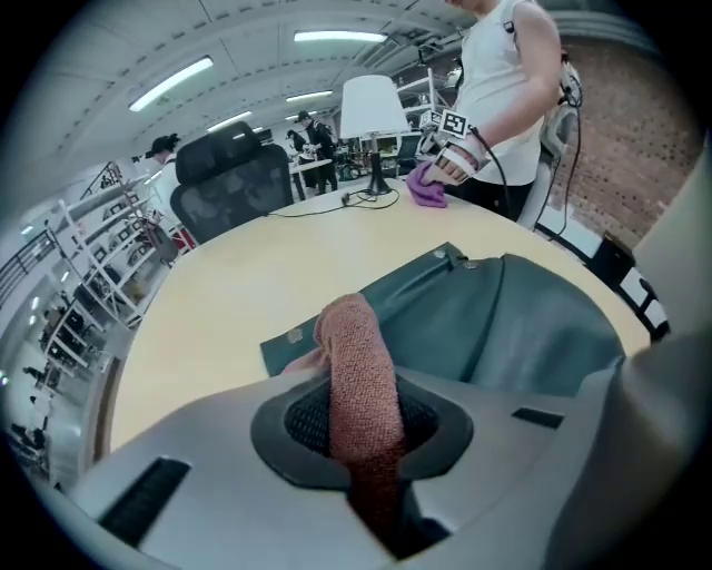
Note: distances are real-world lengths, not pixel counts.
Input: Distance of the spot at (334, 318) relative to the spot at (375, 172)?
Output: 58.6 cm
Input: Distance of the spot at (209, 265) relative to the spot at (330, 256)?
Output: 37.7 cm
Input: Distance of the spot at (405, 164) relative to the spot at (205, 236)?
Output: 296.4 cm
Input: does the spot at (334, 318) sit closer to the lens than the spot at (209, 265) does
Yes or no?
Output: yes
